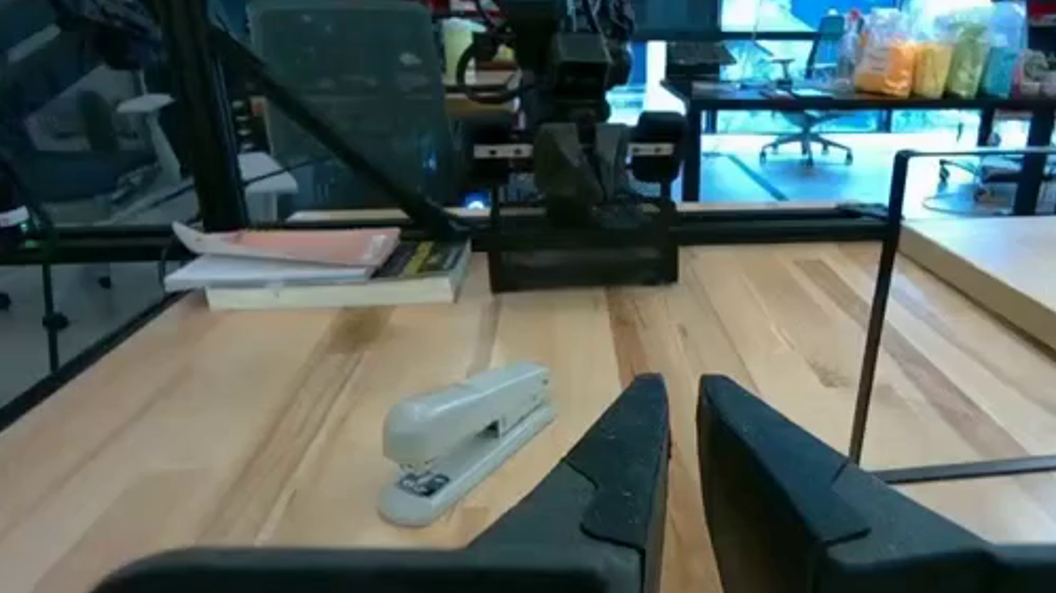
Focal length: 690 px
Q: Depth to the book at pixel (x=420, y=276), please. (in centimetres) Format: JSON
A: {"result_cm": 59.9}
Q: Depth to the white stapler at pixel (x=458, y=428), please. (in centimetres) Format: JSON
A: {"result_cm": 36.1}
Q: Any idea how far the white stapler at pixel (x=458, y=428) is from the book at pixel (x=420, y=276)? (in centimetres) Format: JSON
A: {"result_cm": 26.9}
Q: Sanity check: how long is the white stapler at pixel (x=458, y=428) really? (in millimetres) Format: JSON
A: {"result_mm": 106}
